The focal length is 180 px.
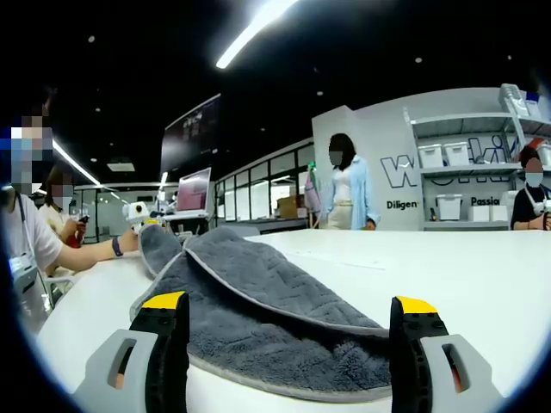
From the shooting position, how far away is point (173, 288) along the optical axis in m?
0.197

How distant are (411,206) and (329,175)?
1374 millimetres

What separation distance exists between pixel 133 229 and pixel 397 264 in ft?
2.265

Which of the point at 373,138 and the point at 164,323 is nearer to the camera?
the point at 164,323

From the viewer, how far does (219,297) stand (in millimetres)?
203

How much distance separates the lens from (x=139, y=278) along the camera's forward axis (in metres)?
0.268

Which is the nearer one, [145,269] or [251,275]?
[251,275]

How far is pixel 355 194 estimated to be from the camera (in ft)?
4.590

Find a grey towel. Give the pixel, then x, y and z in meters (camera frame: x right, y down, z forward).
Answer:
(258, 293), at (-0.032, 0.089, 0.194)

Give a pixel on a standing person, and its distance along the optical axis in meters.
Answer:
(345, 194), 1.441 meters

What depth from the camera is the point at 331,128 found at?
2766mm

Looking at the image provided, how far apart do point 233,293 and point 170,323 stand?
145 mm

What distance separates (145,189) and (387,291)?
22.684ft

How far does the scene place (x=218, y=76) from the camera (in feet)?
6.178

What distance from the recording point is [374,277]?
10.93 inches

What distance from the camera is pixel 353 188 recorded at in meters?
1.406

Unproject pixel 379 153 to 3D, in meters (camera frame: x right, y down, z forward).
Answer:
(1.375, -0.923, 2.360)

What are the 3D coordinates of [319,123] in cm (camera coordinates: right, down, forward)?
(58.6, -162.8, 290.1)

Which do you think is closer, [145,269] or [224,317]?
[224,317]

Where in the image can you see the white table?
(483,275)
